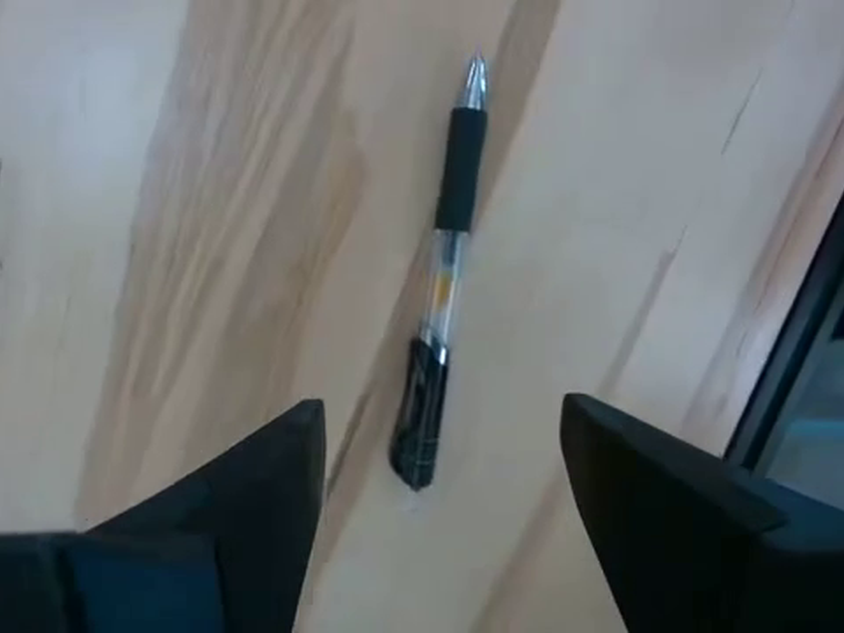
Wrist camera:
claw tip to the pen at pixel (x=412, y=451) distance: 87mm
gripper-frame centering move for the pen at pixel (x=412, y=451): 3mm to the left, 52mm down
